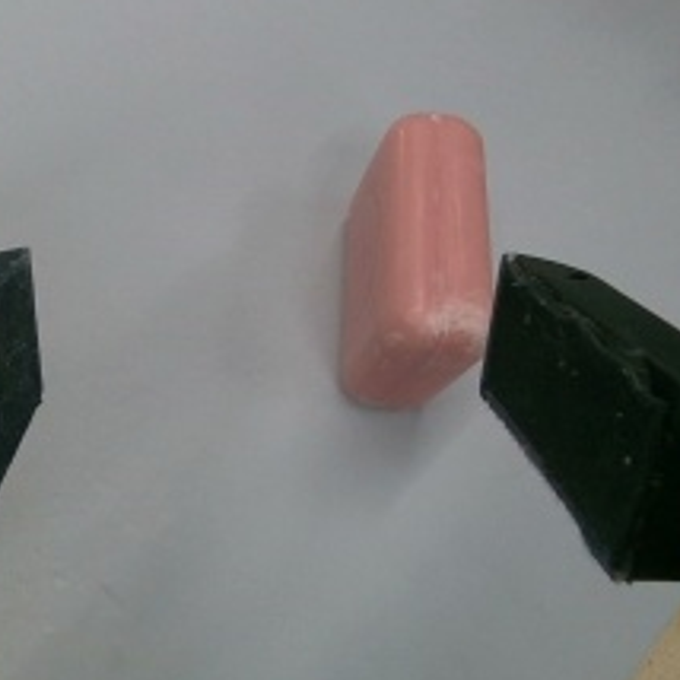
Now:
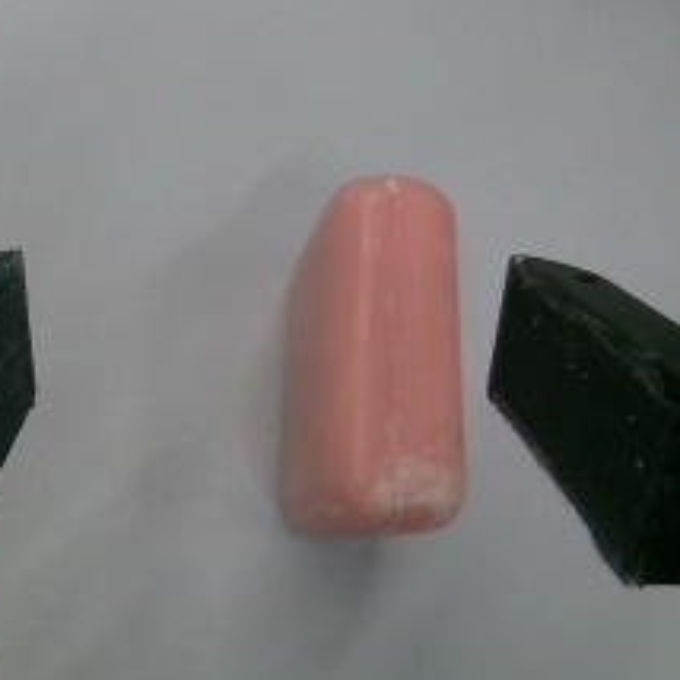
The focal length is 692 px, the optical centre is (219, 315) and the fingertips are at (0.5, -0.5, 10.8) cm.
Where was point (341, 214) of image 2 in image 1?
[394, 142]
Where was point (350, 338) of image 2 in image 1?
[405, 220]
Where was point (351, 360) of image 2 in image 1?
[406, 234]
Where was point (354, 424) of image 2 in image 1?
[411, 273]
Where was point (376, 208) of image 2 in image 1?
[423, 135]
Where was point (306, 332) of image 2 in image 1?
[365, 236]
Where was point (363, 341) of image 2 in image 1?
[415, 221]
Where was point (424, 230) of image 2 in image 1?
[460, 151]
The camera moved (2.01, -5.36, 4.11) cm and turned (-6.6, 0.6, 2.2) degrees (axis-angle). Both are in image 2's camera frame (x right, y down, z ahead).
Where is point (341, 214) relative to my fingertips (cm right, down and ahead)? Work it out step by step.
In image 1: (394, 142)
Lens distortion: small
Without the rotation = (394, 142) rotated by (6.6, -0.6, -2.2) degrees = (384, 48)
Parallax in y = 48 - 214 = -166 px
Pixels from centre = 48 - 315 = -267 px
Depth = (focal length · move down - pixels from centre · move ahead) / parallax = (692 · (-5.36) - (-267) · 4.11) / (-166) = (-3709.12 - (-1097.37)) / (-166) = -2611.75 / (-166) = 15.7 cm
Right of the camera = (x - centre x) · depth / focal length = (341 - 219) · 15.7 / 692 = 2.8 cm
Down from the camera = (y - centre y) · depth / focal length = (214 - 315) · 15.7 / 692 = -2.3 cm
Offset = (right, down, depth) - fingertips = (2.8, -2.3, 15.7) - (0.5, -0.5, 10.8) = (2.3, -1.8, 4.9) cm
Between the fingers? no
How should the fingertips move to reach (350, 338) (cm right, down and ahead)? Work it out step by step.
In image 1: (405, 220)
Lens distortion: small
Without the rotation = (405, 220) rotated by (6.6, -0.6, -2.2) degrees = (396, 130)
Parallax in y = 130 - 338 = -208 px
Pixels from centre = 130 - 315 = -185 px
Depth = (focal length · move down - pixels from centre · move ahead) / parallax = (692 · (-5.36) - (-185) · 4.11) / (-208) = (-3709.12 - (-760.35)) / (-208) = -2948.77 / (-208) = 14.2 cm
Right of the camera = (x - centre x) · depth / focal length = (350 - 219) · 14.2 / 692 = 2.7 cm
Down from the camera = (y - centre y) · depth / focal length = (338 - 315) · 14.2 / 692 = 0.5 cm
Offset = (right, down, depth) - fingertips = (2.7, 0.5, 14.2) - (0.5, -0.5, 10.8) = (2.2, 1.0, 3.4) cm
Between the fingers? no
